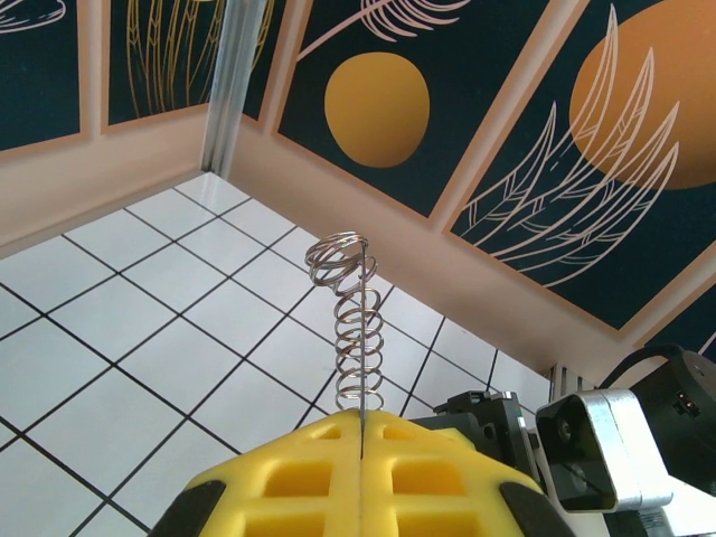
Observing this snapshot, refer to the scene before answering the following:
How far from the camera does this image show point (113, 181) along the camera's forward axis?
2.182ft

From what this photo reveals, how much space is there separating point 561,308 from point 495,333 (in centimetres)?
12.3

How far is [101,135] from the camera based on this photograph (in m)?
0.602

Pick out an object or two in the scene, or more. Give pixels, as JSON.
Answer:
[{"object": "band", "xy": [361, 337]}]

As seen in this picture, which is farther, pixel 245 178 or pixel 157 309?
pixel 245 178

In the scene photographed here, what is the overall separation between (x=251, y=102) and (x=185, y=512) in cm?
81.4

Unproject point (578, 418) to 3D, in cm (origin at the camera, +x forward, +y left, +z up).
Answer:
(18.0, -9.1, -6.1)

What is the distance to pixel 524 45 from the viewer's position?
58.0 cm

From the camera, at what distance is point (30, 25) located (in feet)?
1.484

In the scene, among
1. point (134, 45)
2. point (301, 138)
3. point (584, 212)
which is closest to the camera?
point (134, 45)

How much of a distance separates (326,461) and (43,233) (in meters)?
0.644

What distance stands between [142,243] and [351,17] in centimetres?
44.9

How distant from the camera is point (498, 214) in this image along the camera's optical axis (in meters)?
0.696

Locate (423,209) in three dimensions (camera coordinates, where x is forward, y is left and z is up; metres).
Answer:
(0.743, -0.113, 0.103)

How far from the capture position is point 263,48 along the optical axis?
0.729 metres

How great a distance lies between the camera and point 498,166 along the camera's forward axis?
66.3cm

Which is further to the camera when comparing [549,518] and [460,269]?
[460,269]

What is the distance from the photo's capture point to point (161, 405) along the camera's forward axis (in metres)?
0.460
